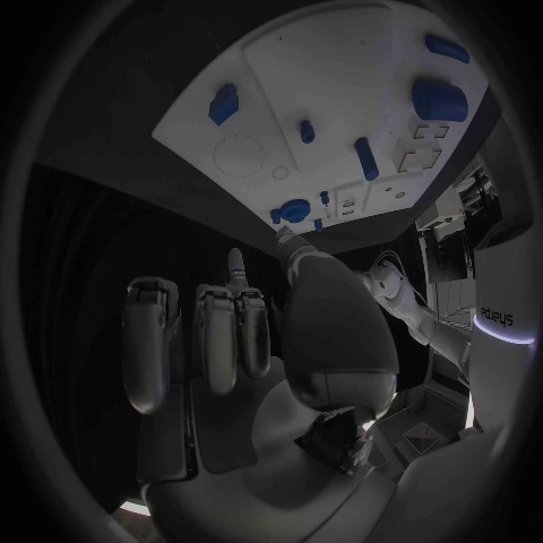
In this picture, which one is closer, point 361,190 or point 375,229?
point 361,190

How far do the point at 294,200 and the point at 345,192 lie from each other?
0.095 meters

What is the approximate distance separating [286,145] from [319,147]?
0.038m

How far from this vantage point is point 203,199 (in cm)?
23.7

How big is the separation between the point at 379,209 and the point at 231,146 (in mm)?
356

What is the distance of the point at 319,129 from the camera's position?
12.1cm

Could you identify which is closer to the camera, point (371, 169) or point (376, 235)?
point (371, 169)

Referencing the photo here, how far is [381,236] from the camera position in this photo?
0.537 m

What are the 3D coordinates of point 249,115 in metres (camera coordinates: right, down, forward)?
(-0.018, -0.120, 0.116)

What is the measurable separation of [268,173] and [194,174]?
0.106 meters

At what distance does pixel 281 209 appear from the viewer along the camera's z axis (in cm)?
28.9

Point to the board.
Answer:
(339, 68)

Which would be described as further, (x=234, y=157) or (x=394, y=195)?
(x=394, y=195)

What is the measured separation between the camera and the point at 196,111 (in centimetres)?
10.0

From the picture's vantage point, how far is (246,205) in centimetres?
26.6

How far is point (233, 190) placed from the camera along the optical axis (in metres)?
0.222

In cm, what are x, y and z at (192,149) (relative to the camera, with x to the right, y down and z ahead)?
(-8.5, -11.0, 13.9)

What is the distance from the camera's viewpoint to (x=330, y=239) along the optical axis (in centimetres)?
52.3
